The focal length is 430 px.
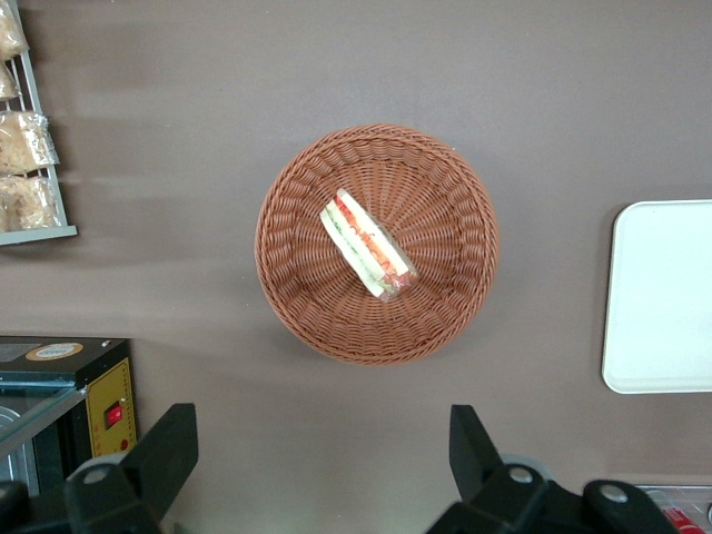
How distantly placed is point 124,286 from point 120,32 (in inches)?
12.80

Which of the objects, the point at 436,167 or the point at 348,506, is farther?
the point at 348,506

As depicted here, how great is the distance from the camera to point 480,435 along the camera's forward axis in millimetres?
124

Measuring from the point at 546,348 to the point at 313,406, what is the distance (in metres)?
0.340

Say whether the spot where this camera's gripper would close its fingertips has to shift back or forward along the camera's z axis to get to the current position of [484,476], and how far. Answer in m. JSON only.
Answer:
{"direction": "back", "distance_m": 0.052}

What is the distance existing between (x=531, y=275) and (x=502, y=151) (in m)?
0.168

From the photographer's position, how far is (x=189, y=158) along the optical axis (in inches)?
22.05

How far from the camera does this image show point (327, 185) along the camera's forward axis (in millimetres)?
549

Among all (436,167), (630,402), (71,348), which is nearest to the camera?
(436,167)

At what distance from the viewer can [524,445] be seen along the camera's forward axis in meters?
0.627

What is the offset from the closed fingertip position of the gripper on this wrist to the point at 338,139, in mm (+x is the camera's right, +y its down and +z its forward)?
(-11, -205, 331)

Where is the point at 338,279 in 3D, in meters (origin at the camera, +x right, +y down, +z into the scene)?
(-0.027, 0.009, 0.574)

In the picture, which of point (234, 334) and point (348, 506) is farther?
point (348, 506)

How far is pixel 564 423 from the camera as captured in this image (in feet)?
2.032

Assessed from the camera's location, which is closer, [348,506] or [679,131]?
[679,131]

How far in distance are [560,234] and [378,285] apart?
277 mm

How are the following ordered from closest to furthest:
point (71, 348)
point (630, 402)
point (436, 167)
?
point (436, 167) < point (71, 348) < point (630, 402)

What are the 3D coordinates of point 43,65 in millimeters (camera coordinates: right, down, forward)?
(-397, -262, 542)

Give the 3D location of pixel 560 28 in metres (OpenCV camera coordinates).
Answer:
(0.244, -0.296, 0.520)

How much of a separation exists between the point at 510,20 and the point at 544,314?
37.6 cm

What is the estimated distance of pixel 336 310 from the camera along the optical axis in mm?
580

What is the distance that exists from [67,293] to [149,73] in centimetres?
32.0

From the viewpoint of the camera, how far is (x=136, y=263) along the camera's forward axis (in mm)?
589

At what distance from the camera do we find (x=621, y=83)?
0.530 metres

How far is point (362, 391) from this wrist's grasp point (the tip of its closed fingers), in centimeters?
46.9

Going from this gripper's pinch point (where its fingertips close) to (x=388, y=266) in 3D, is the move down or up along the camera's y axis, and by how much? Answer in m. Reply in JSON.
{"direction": "up", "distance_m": 0.059}

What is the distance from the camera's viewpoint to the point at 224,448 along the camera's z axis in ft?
2.103
